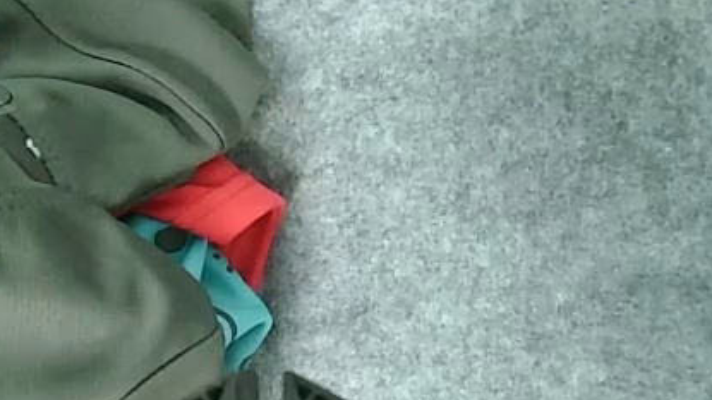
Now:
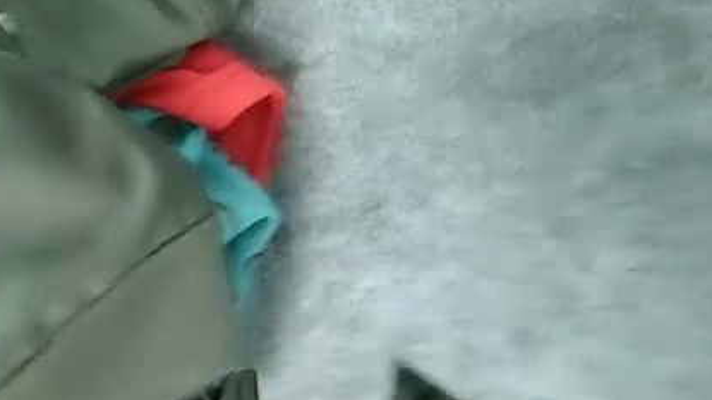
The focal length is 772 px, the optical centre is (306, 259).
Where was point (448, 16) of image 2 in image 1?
[442, 139]
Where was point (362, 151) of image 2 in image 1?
[358, 259]
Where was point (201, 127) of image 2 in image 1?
[206, 238]
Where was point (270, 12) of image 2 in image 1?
[277, 124]
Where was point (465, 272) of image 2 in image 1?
[447, 377]
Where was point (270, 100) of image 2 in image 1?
[271, 210]
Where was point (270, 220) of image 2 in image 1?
[265, 324]
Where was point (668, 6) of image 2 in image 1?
[644, 145]
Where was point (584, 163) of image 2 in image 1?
[562, 284]
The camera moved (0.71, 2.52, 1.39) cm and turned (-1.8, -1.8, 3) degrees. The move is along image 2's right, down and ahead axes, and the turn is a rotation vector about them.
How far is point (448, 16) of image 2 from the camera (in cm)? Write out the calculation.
In image 1: (442, 139)
Lens distortion: small
Without the rotation = (442, 139) rotated by (1.8, 1.8, -3) degrees = (461, 106)
Parallax in y = 106 - 16 = 90 px
Pixels from centre = 106 - 259 = -153 px
Depth = (focal length × move down - pixels from centre × move ahead) / parallax = (772 × 2.52 - (-153) × 1.39) / 90 = (1945.44 - (-212.67)) / 90 = 2158.11 / 90 = 24.0 cm
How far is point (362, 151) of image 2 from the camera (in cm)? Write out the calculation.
In image 1: (358, 259)
Lens distortion: small
Without the rotation = (358, 259) rotated by (1.8, 1.8, -3) degrees = (382, 231)
Parallax in y = 231 - 151 = 80 px
Pixels from centre = 231 - 259 = -28 px
Depth = (focal length × move down - pixels from centre × move ahead) / parallax = (772 × 2.52 - (-28) × 1.39) / 80 = (1945.44 - (-38.92)) / 80 = 1984.36 / 80 = 24.8 cm
